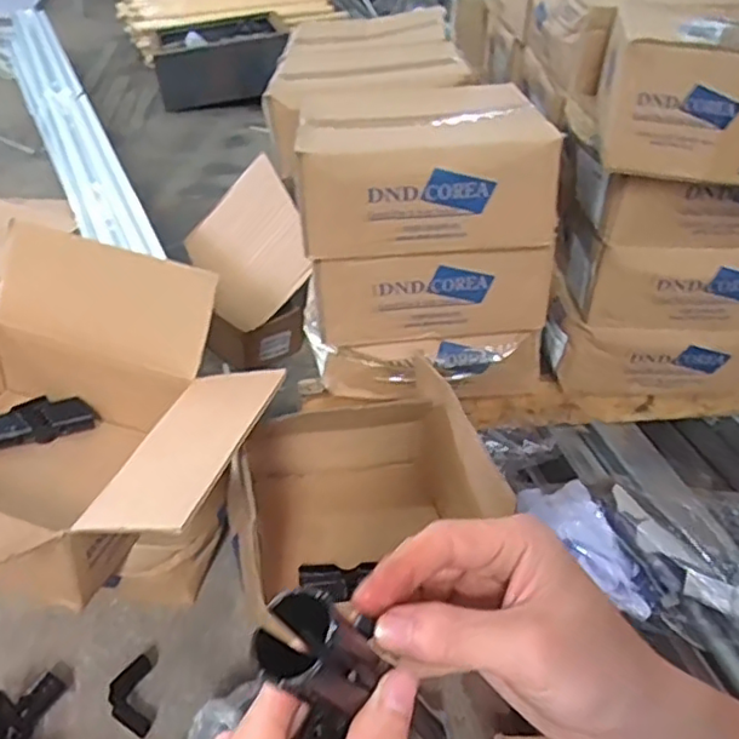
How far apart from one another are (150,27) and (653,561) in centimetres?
244.2

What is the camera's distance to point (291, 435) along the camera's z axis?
1.05 metres

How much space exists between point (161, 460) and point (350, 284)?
322 millimetres

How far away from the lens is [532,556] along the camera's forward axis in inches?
11.97

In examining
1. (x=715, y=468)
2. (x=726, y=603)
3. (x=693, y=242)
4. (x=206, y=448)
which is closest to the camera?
(x=206, y=448)

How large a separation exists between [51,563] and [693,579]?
2.414 ft

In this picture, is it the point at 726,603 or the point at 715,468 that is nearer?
the point at 726,603

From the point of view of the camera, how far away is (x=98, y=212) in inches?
54.79

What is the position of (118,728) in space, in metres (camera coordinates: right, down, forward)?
(-0.282, 0.403, 0.807)

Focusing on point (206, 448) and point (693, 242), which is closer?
point (206, 448)

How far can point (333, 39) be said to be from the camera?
1.38 metres

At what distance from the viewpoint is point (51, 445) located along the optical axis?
0.95 metres

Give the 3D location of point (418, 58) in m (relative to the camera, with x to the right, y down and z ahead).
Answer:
(0.084, -0.533, 1.235)

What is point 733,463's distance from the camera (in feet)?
3.74

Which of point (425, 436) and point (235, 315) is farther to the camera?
point (235, 315)

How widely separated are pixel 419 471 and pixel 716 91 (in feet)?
1.96

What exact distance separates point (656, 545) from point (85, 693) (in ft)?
2.31

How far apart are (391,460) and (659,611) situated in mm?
395

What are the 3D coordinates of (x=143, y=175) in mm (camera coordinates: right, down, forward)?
(-638, -549, 2033)

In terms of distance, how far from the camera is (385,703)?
0.27 m

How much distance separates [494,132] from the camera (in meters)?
0.82

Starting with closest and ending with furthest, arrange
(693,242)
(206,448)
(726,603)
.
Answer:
1. (206,448)
2. (726,603)
3. (693,242)

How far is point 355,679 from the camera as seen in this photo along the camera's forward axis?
0.26 meters
